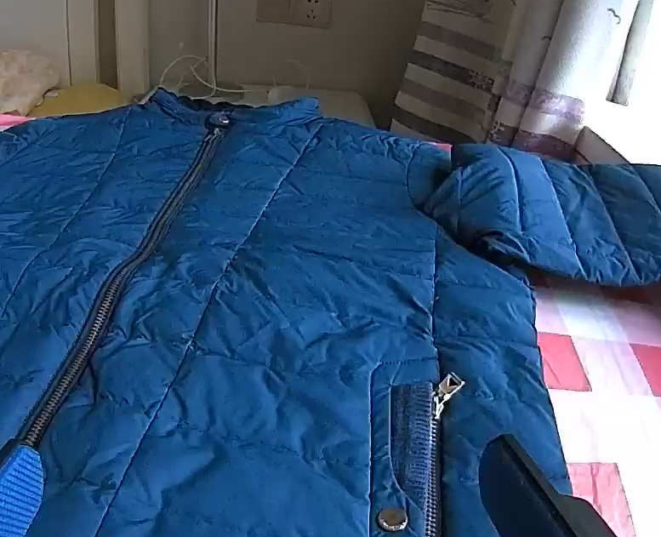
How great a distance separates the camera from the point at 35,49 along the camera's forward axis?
1.102 metres

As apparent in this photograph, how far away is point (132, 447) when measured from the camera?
0.208 meters

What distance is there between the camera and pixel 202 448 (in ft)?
0.716

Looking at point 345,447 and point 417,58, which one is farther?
point 417,58

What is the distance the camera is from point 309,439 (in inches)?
9.34

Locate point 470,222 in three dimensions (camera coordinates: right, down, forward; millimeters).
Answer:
(110, -36, 398)

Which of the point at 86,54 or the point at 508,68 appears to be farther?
the point at 86,54

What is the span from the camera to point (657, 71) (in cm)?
75.4

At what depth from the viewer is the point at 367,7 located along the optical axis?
1155 millimetres

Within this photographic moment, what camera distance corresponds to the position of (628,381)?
1.074 ft

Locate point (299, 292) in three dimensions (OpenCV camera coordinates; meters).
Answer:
(-0.019, 0.014, 0.321)

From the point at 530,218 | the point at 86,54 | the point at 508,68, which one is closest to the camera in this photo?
the point at 530,218

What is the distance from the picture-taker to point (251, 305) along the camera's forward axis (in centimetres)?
30.4

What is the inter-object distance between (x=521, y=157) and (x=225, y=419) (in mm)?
388

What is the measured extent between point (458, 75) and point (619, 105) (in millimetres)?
308

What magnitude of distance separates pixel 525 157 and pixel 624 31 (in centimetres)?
26.0

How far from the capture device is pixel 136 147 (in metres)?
0.495

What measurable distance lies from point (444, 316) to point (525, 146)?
405mm

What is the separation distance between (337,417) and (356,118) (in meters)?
0.957

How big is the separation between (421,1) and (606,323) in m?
1.028

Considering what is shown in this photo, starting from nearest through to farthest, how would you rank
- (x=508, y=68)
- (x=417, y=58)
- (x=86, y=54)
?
1. (x=508, y=68)
2. (x=417, y=58)
3. (x=86, y=54)

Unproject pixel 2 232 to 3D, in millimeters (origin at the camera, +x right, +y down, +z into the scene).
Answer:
(-251, -31, 348)

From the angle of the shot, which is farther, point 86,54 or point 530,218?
point 86,54
